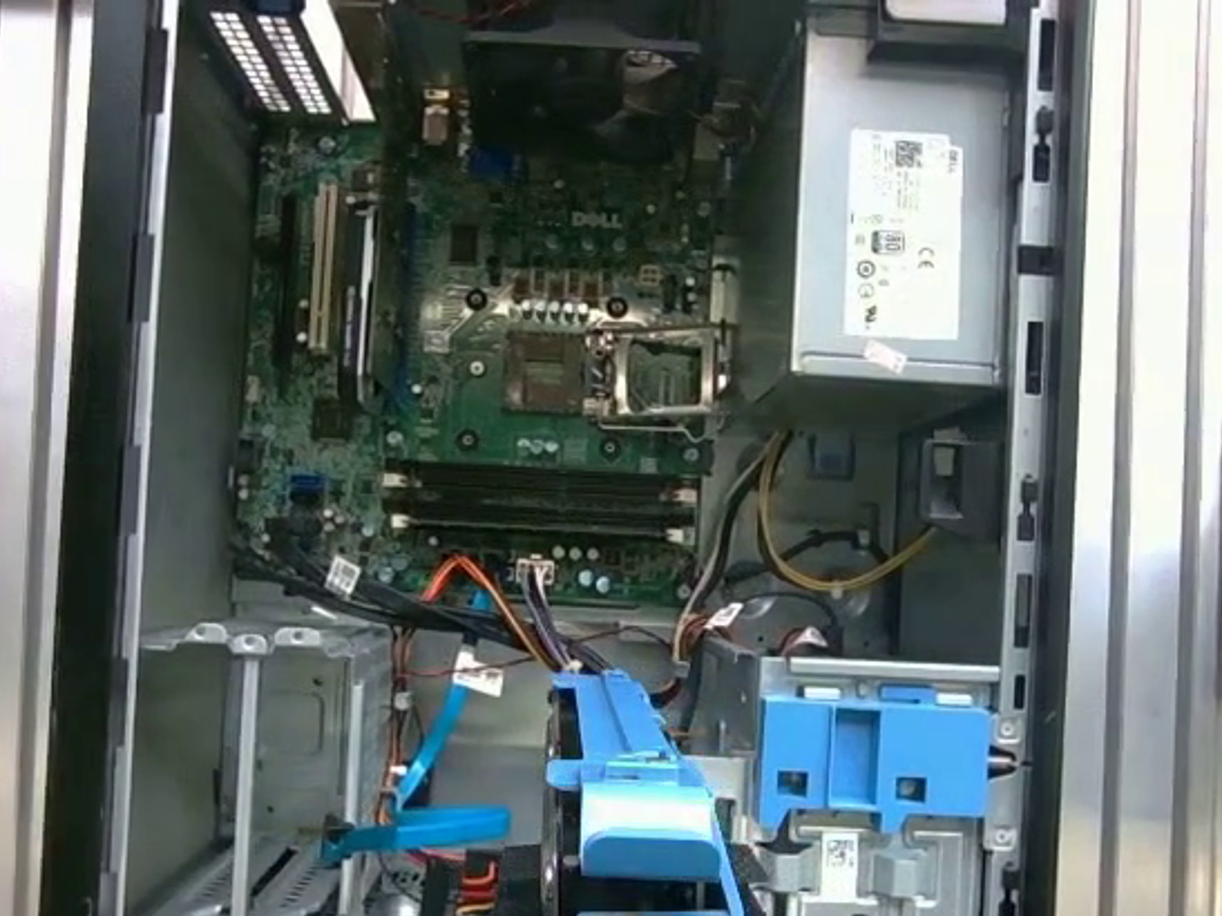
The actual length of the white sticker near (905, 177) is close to 0.08 metres.
